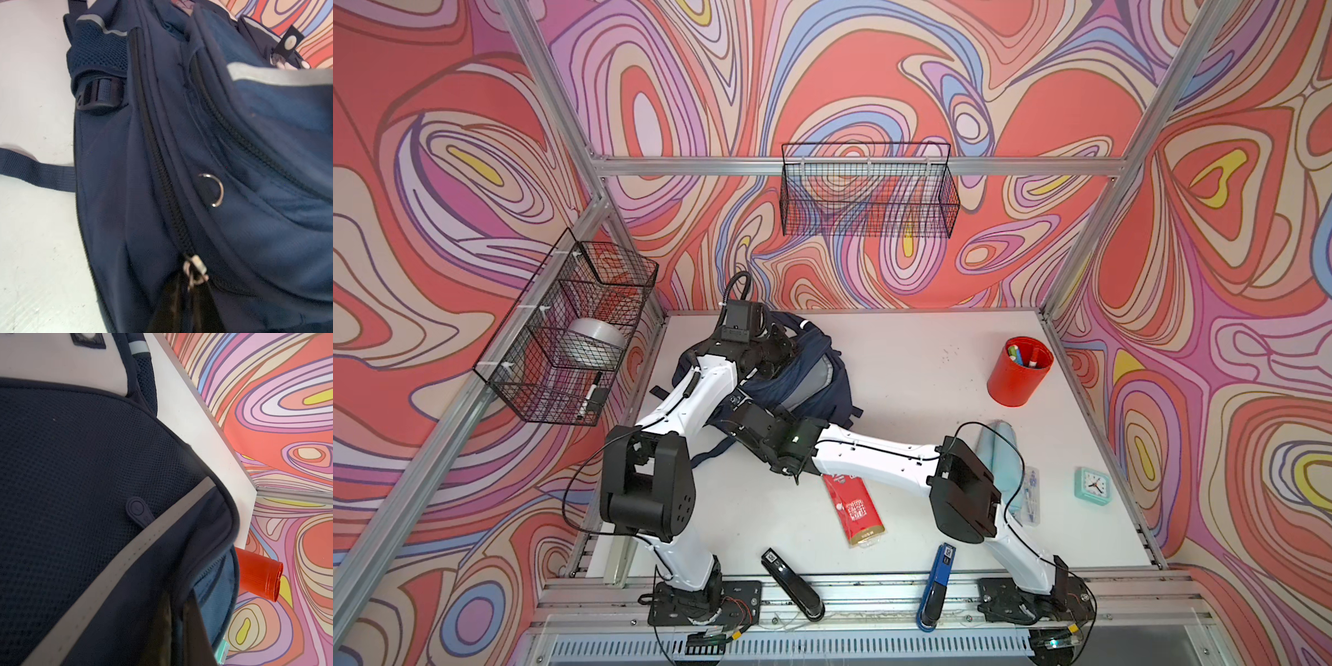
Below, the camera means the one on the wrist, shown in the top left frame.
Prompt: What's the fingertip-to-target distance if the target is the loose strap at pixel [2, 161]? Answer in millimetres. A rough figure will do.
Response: About 201 mm

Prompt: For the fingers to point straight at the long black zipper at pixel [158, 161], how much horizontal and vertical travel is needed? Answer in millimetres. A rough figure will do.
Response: 14 mm to the left, 45 mm up

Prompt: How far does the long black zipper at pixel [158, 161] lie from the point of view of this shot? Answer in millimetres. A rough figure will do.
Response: About 99 mm

